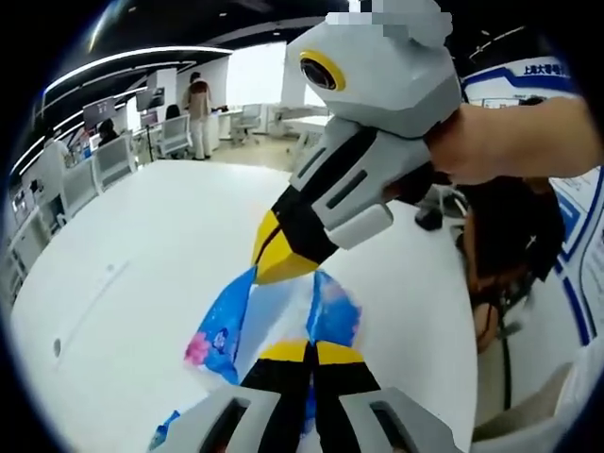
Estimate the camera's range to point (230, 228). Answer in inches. ~13.1 in
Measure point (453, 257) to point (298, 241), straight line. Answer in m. ~0.381 m
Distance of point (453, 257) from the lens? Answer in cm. ~33.8 cm
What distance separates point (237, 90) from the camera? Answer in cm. ~354.6 cm
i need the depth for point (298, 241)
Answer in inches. ~4.1 in
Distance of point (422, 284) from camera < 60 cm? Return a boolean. true
